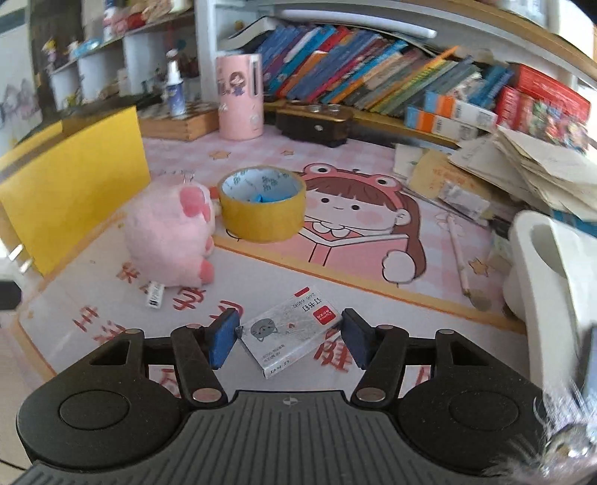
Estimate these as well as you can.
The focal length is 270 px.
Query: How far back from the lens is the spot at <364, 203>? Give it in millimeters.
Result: About 320 millimeters.
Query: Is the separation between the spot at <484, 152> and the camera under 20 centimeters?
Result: no
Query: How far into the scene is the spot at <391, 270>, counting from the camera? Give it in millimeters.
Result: Estimated at 236 millimeters.
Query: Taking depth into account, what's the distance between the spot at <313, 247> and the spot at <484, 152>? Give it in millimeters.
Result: approx 355 millimeters
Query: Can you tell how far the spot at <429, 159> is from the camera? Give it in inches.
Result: Its depth is about 15.7 inches.
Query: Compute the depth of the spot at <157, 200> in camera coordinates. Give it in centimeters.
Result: Approximately 18.1 centimeters.
